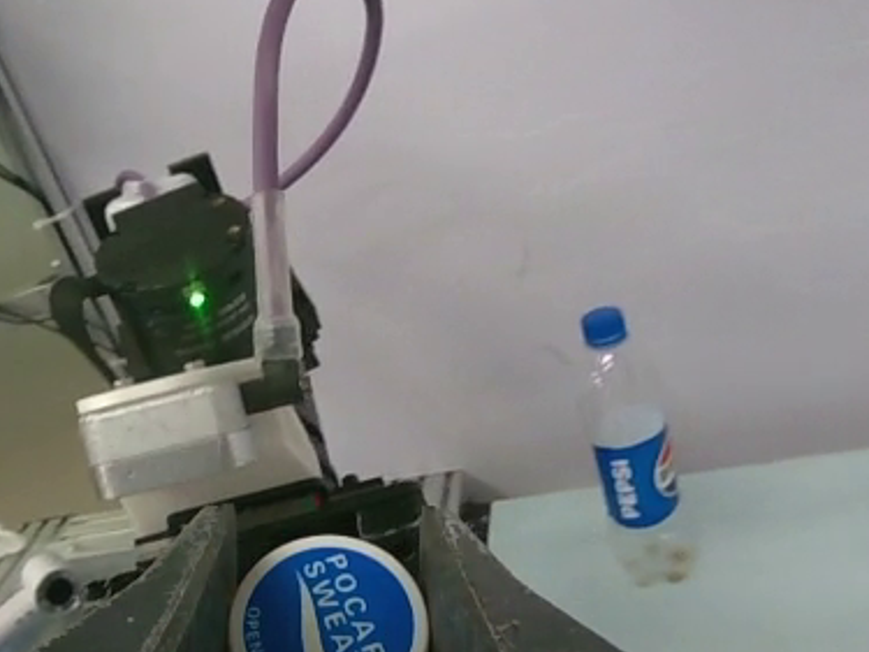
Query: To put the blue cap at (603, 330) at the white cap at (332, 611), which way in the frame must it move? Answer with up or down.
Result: down
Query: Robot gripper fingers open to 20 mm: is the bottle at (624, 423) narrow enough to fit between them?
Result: no
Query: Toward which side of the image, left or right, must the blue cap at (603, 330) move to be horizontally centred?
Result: left
